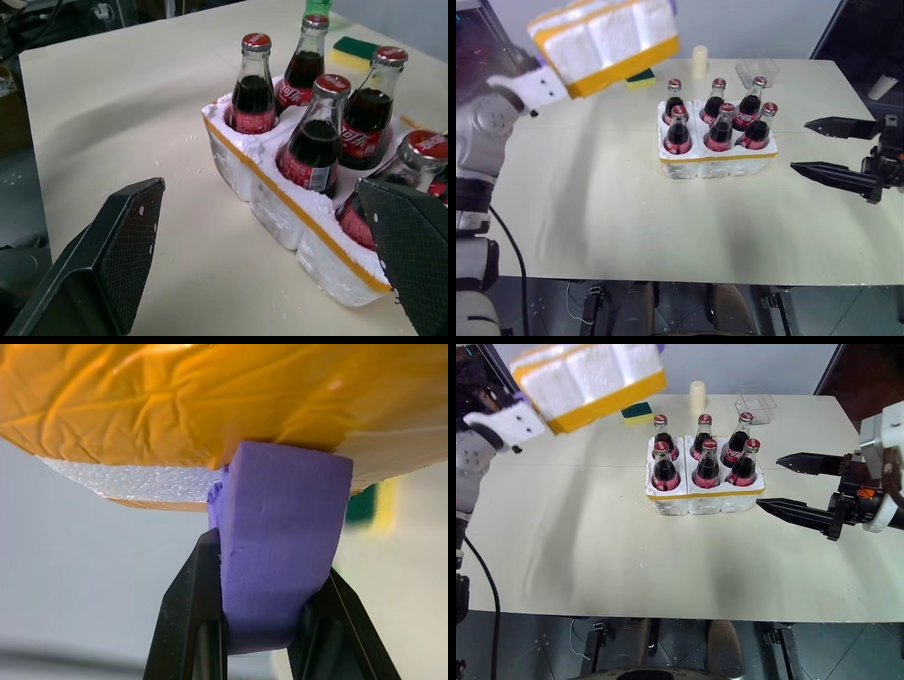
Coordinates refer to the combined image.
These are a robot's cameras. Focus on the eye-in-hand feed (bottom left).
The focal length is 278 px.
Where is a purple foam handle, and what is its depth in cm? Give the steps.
Pixel: (280, 555)
Edges: (220, 542), (331, 563)
Apparent size = sqrt((331 - 220)^2 + (563 - 542)^2) = 113 px
Actual size ≈ 2.6 cm
Distance = focal length * actual size / apparent size = 278 * 2.6 / 113 = 6.4 cm
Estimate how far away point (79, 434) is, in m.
0.06
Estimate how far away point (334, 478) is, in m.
0.06
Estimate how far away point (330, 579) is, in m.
0.07
